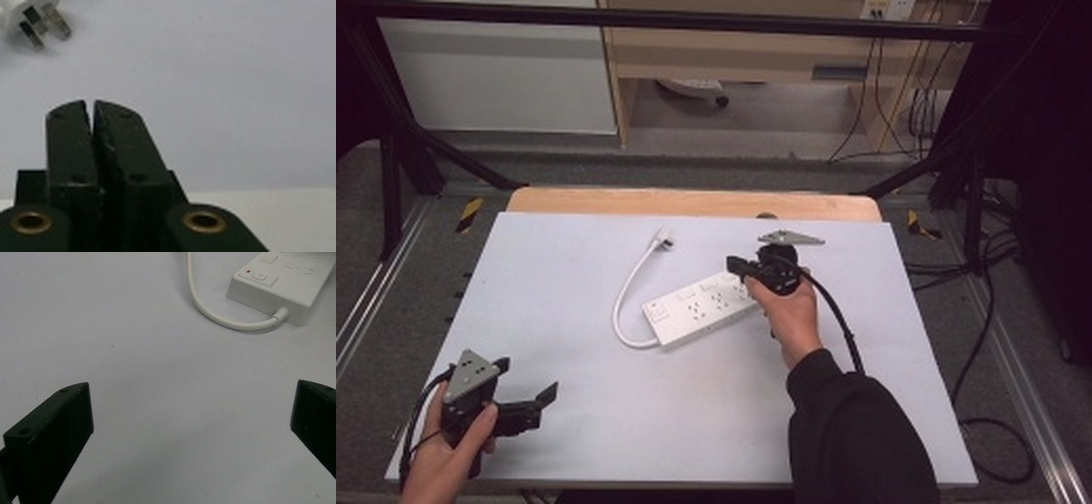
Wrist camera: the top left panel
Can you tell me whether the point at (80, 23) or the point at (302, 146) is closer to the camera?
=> The point at (302, 146).
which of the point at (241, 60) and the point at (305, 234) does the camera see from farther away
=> The point at (241, 60).
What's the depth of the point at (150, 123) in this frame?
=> Roughly 21.9 cm.
